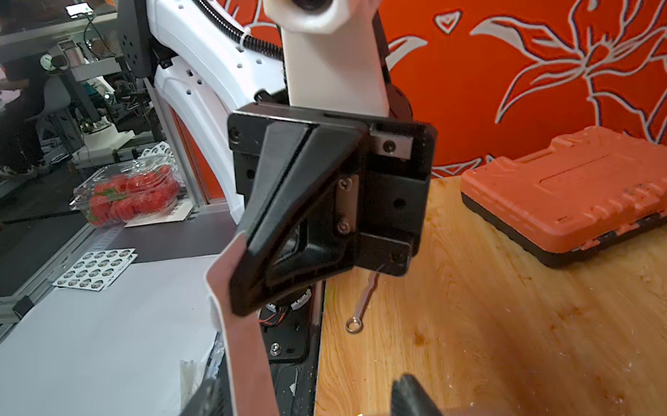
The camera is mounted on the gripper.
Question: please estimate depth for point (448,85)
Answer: The camera is 68.9 centimeters from point (448,85).

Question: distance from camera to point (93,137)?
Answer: Looks like 119.5 centimeters.

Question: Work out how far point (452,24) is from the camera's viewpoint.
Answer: Estimated at 63.7 centimeters.

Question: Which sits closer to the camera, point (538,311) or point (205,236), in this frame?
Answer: Point (538,311) is closest.

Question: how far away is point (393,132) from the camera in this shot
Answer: Depth: 17.5 centimeters.

